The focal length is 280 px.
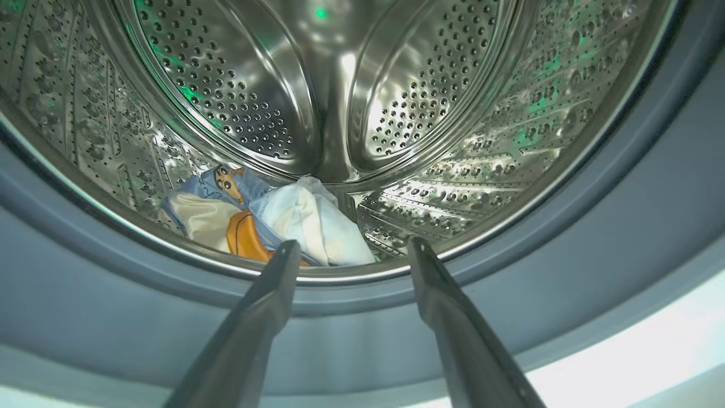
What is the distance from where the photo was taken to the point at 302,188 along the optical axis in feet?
0.913

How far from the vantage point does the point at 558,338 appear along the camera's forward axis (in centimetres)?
12.7

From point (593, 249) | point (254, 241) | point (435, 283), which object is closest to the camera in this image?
point (435, 283)

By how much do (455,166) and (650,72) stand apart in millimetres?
262

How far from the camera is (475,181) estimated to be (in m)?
0.349

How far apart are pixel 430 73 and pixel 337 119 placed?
0.139 m

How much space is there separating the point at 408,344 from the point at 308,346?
56 mm

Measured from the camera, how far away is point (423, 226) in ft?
1.180

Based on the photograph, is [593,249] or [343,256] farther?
[343,256]

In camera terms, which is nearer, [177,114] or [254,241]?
[254,241]

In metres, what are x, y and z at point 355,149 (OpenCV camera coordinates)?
(-0.008, -0.071, 0.417)

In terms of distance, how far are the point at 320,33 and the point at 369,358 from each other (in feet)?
1.080

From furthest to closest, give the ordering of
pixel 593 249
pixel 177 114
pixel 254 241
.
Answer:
pixel 177 114 > pixel 254 241 > pixel 593 249

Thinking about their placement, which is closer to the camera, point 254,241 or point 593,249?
point 593,249

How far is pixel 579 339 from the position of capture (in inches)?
4.84

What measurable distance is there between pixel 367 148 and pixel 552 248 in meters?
0.305

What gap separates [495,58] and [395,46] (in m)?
0.138

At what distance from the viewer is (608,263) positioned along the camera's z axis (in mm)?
126

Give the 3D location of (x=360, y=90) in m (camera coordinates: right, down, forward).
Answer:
(0.000, -0.137, 0.357)

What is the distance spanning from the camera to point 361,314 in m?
0.177

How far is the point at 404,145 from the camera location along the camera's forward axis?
1.420 ft

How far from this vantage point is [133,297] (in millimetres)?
131

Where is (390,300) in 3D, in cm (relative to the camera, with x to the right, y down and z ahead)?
(1.9, 6.7, 18.3)
